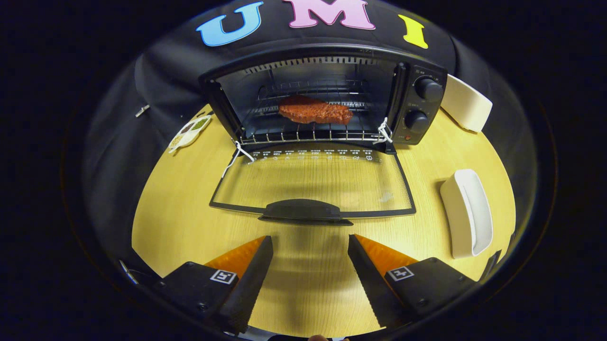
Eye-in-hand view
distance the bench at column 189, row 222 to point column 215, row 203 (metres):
0.08
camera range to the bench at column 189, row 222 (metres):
0.21
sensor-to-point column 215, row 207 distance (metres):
0.22
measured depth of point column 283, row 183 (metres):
0.23
